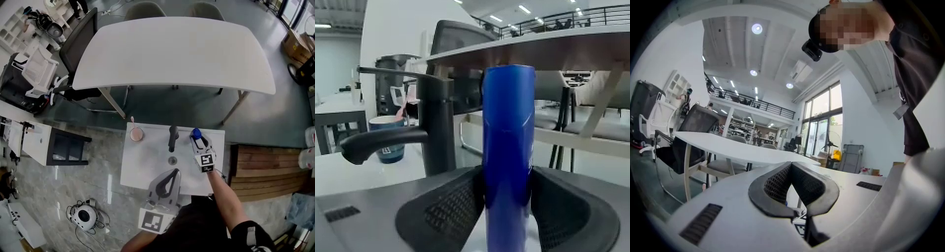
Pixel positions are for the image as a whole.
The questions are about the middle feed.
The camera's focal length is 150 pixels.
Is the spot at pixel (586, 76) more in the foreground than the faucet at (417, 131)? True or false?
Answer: false
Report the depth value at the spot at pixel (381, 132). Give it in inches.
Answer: Looks like 5.8 in.
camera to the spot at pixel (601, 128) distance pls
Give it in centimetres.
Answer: Roughly 49.5 cm from the viewpoint.
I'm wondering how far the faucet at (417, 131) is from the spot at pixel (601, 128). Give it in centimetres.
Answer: I get 68.9 cm.
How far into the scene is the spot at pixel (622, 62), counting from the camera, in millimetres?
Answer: It's roughly 270 mm from the lens.
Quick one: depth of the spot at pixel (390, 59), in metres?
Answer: It's about 1.953 m away.
